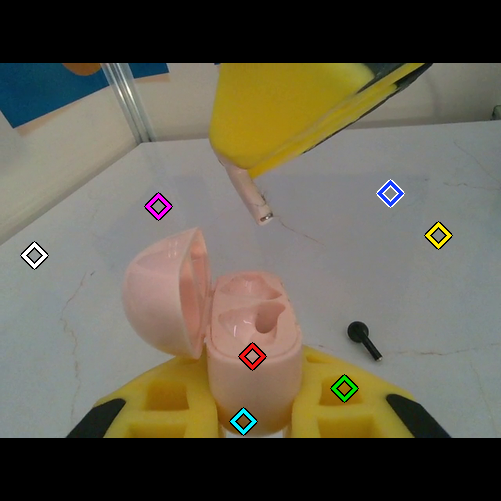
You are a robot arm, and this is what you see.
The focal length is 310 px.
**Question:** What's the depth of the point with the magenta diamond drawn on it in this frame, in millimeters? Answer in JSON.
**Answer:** {"value_mm": 471}

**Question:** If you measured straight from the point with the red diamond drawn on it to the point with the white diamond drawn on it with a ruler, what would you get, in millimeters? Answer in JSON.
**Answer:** {"value_mm": 484}

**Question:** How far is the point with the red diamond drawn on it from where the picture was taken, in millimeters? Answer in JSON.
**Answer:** {"value_mm": 58}

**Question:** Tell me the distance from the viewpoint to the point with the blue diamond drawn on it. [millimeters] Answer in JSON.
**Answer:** {"value_mm": 377}

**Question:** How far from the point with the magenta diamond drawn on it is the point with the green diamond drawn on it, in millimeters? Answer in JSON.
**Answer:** {"value_mm": 445}

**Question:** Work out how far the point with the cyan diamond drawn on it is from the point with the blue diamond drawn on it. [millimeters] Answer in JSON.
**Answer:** {"value_mm": 374}

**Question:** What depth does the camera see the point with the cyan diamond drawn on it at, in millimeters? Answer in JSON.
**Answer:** {"value_mm": 62}

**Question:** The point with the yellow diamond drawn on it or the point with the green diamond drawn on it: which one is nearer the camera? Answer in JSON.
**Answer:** {"value": "point with the green diamond drawn on it"}

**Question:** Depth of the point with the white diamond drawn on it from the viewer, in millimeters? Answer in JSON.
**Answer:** {"value_mm": 431}

